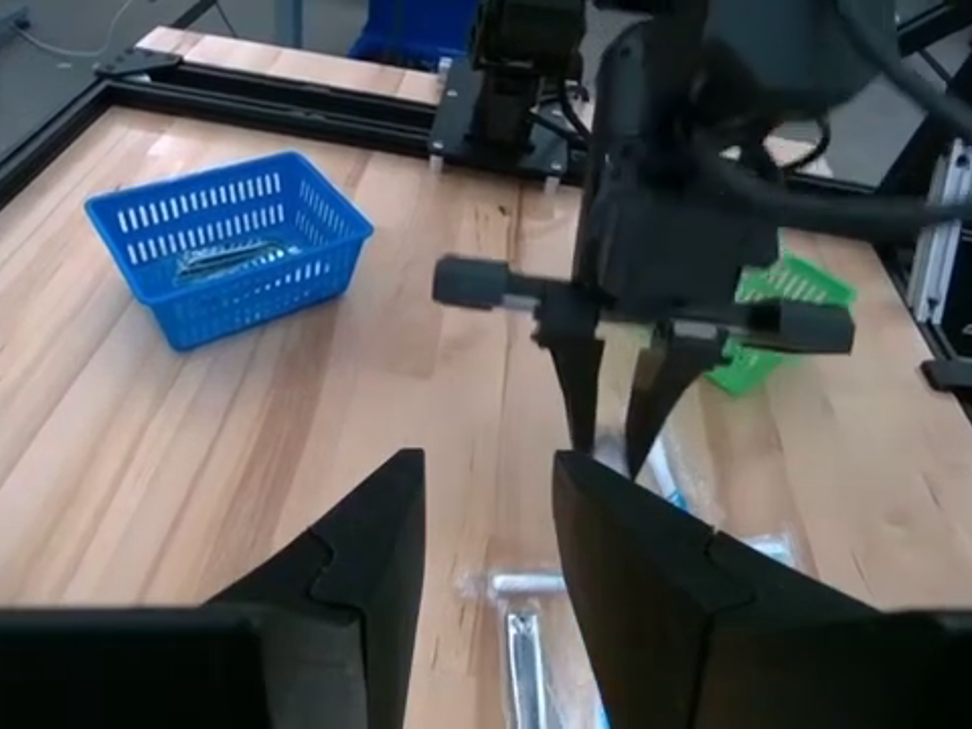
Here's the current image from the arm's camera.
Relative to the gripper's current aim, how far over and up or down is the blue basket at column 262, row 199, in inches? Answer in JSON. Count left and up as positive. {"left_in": 5.4, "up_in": 0.4}
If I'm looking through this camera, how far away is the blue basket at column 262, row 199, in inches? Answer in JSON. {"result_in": 19.1}
